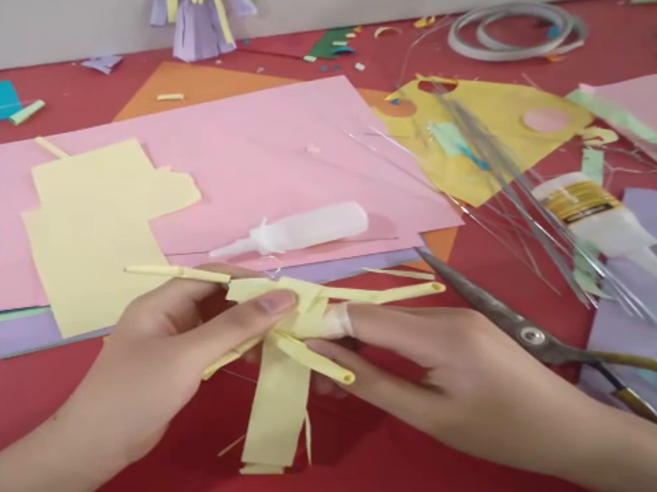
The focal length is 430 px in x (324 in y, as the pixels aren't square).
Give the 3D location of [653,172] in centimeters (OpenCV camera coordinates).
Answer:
(20.7, -6.5, 39.8)

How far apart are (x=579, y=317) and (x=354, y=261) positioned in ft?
0.43

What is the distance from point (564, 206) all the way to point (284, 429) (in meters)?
0.26

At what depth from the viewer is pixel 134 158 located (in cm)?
32.4

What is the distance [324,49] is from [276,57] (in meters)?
0.04

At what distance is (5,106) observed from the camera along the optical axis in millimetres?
343

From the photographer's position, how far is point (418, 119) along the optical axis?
0.40m

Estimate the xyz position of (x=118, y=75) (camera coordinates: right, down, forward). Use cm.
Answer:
(-19.8, -22.3, 38.8)

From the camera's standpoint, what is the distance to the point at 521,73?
449mm

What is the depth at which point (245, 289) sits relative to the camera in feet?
0.65

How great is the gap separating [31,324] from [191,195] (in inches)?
6.56

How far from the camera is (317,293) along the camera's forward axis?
0.19 meters

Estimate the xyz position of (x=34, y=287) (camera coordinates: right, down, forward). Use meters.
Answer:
(-0.194, 0.037, 0.247)

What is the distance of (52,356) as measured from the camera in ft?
0.76

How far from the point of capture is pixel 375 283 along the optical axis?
0.31 meters

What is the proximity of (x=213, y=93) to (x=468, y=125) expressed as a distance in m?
0.21

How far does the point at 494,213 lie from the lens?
35.4cm

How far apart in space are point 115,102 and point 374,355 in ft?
1.18
